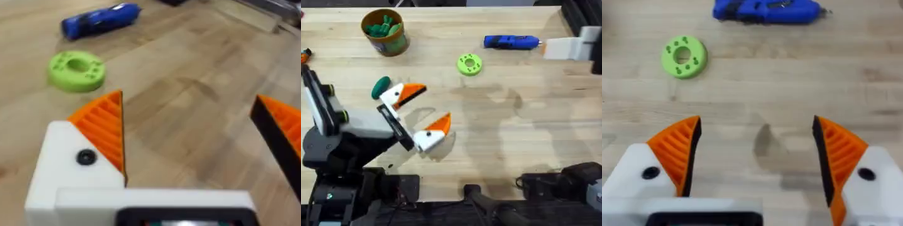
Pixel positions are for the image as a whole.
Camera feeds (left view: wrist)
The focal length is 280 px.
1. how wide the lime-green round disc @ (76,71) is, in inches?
3.5 inches
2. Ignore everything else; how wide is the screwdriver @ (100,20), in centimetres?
4.8 centimetres
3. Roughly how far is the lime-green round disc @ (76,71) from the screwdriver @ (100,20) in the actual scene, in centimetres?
14.9 centimetres
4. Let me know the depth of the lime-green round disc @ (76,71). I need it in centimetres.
46.5 centimetres
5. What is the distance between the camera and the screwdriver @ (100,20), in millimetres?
560 millimetres
